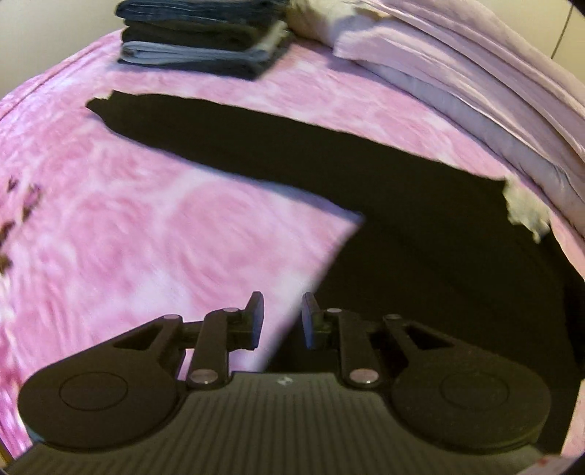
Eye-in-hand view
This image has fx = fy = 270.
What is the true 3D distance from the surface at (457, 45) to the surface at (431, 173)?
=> 0.301 m or so.
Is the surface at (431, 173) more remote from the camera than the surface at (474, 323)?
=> yes
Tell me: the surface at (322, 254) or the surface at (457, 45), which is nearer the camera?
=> Looks like the surface at (322, 254).
